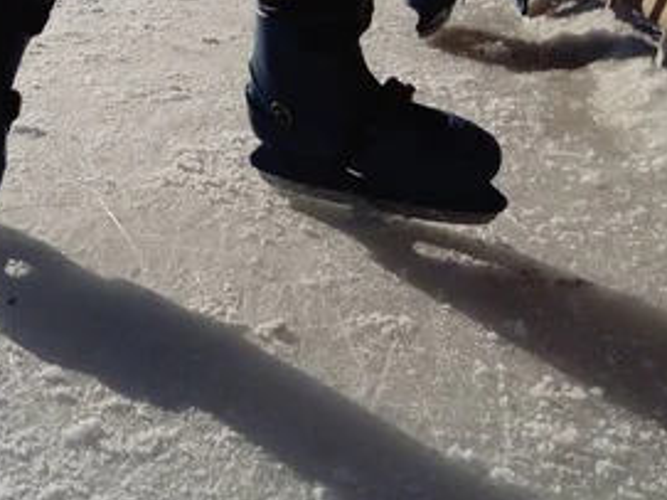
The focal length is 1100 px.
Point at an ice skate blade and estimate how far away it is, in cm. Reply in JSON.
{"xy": [372, 200], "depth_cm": 123.8}
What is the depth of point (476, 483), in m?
0.93
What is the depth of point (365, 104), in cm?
121.5
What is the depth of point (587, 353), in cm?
110.5
